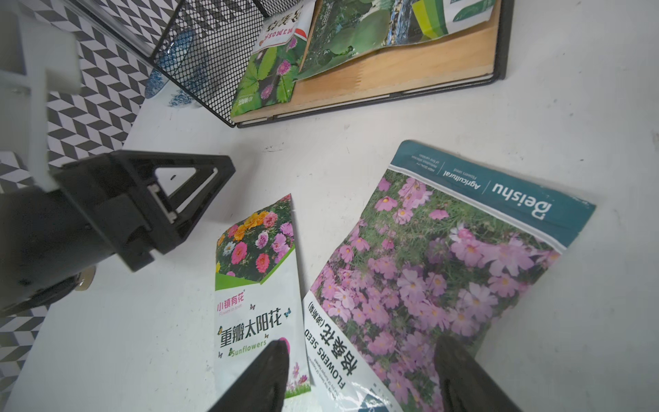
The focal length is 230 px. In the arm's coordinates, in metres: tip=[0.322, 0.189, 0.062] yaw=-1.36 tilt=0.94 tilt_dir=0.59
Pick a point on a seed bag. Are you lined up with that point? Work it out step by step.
Seed bag: at (461, 232)
Where the gripper would land if lowered straight down: (385, 336)
Offset right in the picture ≈ 0.048 m
Offset up in the picture ≈ 0.052 m
Picture right, in the arm's axes = (cos(yaw), sin(yaw)) = (cos(-1.36), sin(-1.36)) = (0.209, -0.978)
Picture up, in the arm's axes = (-sin(yaw), cos(yaw)) = (0.978, 0.209)
Move = offset right * picture right + offset up * picture up = 0.048 * (0.209, -0.978) + 0.052 * (0.978, 0.209) = (0.061, -0.036) m
Target = tip + move = (0.322, 0.189) + (0.061, -0.036) = (0.383, 0.153) m
Distance to move = sqrt(0.061^2 + (-0.036)^2) = 0.071 m
Lined up (within 0.02 m)? 0.071 >= 0.02, so no
